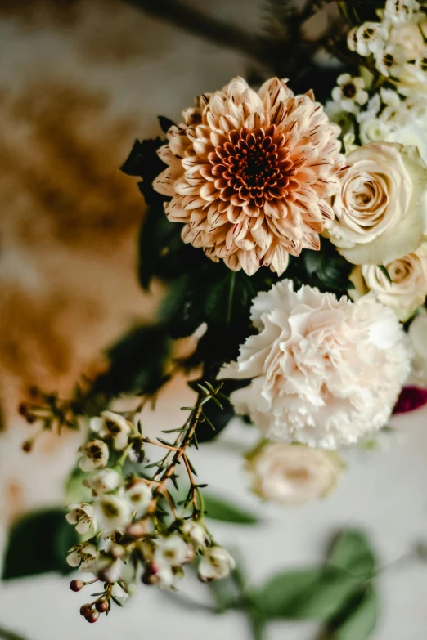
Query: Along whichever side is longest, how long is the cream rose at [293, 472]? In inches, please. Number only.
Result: 1.9
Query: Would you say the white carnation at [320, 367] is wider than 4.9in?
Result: No
